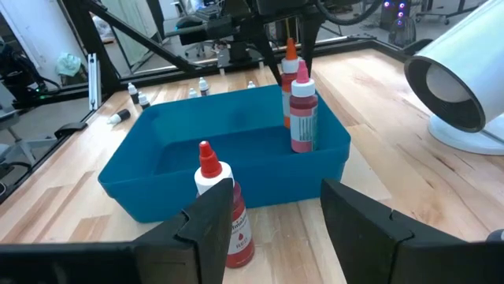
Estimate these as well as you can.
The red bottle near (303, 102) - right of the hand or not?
yep
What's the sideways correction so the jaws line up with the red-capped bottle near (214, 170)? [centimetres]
3.4 centimetres left
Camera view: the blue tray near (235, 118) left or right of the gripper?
left
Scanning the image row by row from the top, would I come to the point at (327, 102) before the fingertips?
yep
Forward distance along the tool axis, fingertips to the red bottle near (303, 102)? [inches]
8.2 inches
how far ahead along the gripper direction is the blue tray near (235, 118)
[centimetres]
30.3 centimetres
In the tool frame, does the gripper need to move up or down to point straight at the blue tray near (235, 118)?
down
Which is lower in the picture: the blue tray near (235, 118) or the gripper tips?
the gripper tips
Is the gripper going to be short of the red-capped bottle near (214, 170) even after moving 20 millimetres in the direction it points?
yep
